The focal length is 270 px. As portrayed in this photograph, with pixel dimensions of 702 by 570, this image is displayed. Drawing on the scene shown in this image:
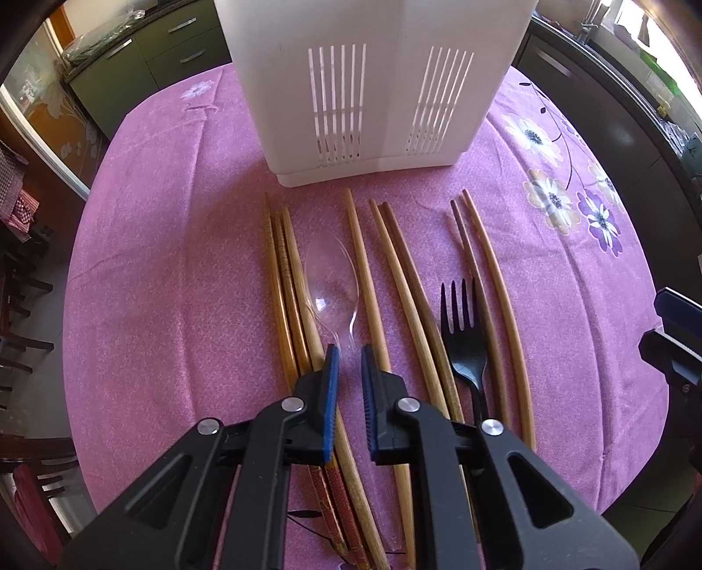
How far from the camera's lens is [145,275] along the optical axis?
0.480 ft

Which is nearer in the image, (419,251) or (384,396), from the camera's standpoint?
(384,396)

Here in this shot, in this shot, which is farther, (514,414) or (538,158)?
(538,158)

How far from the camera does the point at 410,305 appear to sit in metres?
0.138

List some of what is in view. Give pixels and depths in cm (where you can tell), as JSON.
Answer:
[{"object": "clear plastic spoon", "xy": [332, 276]}, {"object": "white slotted utensil holder", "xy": [373, 83], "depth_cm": 9.7}, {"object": "purple tablecloth", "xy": [176, 263], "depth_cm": 14.9}, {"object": "black fork", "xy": [463, 333], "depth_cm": 13.6}]

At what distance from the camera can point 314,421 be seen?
0.076 meters

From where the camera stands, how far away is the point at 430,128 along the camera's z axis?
0.132 metres

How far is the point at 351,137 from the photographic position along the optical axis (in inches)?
5.15

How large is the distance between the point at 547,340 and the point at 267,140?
0.662 ft

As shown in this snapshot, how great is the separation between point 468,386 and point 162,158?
29.1cm

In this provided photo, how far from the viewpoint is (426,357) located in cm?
13.0

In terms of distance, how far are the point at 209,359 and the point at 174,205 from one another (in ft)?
0.383

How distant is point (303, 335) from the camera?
0.447ft

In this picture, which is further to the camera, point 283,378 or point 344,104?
point 283,378

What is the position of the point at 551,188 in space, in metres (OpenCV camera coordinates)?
(0.176, -0.086, 0.174)

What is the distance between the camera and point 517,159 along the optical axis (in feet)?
0.593

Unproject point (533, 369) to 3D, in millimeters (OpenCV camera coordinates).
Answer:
(113, 50, 131)

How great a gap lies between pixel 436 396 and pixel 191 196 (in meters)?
0.204
